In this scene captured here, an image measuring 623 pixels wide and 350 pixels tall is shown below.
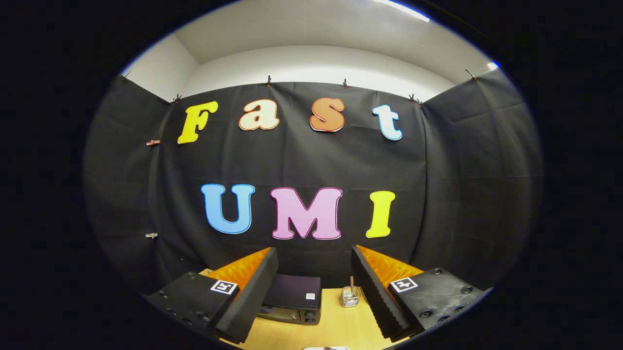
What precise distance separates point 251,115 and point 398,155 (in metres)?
0.841

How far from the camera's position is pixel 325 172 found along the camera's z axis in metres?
0.740

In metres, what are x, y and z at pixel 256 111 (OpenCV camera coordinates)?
(-0.323, -0.405, 0.734)

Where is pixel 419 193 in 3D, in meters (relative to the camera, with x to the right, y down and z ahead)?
(0.617, 0.112, 0.780)

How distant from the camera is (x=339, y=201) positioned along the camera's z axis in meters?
0.734

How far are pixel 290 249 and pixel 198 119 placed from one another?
3.328ft

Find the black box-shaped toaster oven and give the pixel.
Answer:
[291, 303]

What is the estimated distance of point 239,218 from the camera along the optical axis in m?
0.689

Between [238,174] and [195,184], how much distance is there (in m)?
0.295

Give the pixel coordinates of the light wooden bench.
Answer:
[336,326]

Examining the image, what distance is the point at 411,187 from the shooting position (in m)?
0.776

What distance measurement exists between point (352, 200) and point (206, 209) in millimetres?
767

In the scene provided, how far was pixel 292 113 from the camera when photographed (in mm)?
753

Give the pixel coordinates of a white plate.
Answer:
(324, 348)

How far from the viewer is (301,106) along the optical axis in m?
0.761

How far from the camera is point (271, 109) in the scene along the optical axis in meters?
0.741

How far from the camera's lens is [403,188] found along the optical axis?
30.36 inches
